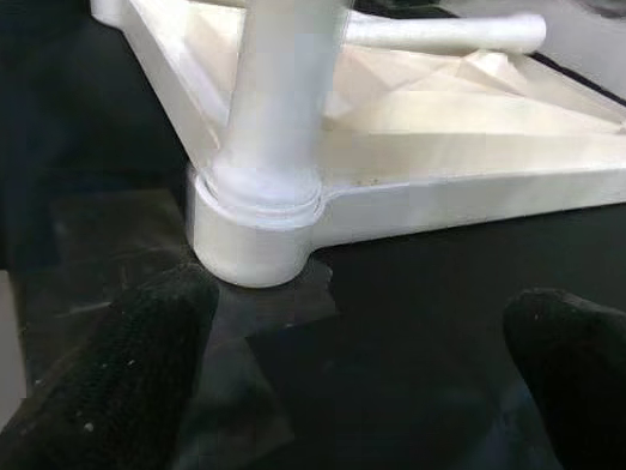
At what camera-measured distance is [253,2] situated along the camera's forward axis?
156mm

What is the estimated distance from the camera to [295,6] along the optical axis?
0.488 ft

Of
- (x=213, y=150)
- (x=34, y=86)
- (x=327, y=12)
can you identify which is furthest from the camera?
(x=34, y=86)

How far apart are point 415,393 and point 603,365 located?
12.5 centimetres

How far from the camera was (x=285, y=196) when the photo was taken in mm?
188

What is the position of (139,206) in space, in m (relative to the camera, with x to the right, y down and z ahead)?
(-0.081, -0.013, 0.232)

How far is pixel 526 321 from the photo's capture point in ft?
0.301

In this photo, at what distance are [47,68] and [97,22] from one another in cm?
10.6

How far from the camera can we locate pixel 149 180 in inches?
9.79

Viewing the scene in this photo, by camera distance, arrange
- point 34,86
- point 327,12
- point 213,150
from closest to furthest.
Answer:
point 327,12, point 213,150, point 34,86

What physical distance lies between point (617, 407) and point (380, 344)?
0.454 feet

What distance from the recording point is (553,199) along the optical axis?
1.025 ft

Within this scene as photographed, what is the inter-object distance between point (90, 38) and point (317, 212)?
0.930 ft

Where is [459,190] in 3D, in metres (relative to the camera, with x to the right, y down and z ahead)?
(0.077, -0.024, 0.254)

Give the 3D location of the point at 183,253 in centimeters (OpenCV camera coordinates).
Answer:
(-5.6, 0.8, 21.4)

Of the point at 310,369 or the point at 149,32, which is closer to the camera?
the point at 310,369

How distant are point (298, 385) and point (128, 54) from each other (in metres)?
0.299

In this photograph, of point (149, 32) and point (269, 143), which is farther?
point (149, 32)

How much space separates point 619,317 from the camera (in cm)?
7.5

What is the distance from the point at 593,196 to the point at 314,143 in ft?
0.826

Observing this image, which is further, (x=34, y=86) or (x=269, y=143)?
(x=34, y=86)

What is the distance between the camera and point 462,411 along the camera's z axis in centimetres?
18.6

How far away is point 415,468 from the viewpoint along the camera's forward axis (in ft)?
0.540
